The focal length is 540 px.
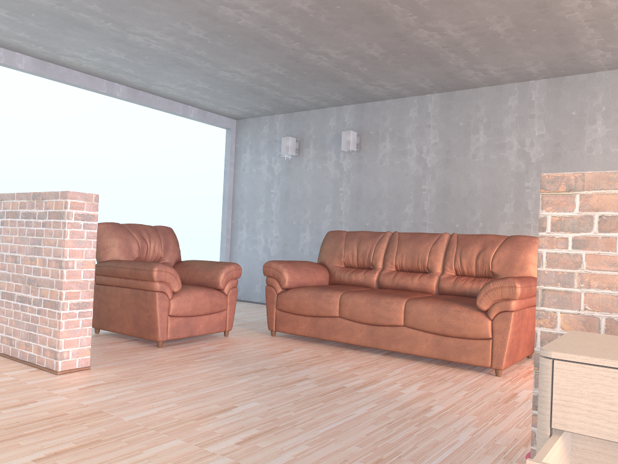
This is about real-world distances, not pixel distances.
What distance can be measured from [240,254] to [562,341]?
242 inches

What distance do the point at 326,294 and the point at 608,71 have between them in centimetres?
320

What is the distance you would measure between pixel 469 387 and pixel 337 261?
82.5 inches

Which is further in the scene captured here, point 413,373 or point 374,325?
point 374,325

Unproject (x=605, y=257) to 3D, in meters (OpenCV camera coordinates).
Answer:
(0.82, 0.07, 1.49)

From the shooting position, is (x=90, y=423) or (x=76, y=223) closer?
(x=90, y=423)

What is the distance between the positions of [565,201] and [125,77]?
16.8 feet

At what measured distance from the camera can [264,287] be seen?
22.8ft

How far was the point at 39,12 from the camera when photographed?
406 centimetres

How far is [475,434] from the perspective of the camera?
2.39 metres

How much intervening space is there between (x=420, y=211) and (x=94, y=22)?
3.56m

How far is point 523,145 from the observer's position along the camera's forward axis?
514 cm

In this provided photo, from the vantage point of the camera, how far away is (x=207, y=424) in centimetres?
236

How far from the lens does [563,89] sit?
16.3 ft

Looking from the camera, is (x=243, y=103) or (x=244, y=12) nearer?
(x=244, y=12)

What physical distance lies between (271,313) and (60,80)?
126 inches

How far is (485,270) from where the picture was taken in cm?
428

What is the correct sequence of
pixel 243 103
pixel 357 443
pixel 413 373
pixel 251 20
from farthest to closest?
pixel 243 103
pixel 251 20
pixel 413 373
pixel 357 443

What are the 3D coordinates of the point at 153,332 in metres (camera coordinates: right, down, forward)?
(-1.14, 0.74, 3.93)

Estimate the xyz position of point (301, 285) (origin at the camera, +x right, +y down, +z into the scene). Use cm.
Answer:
(-7, 47, 470)

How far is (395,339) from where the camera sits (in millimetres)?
3934

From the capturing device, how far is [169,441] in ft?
7.04

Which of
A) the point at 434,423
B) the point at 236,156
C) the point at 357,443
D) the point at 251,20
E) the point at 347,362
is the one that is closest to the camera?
the point at 357,443
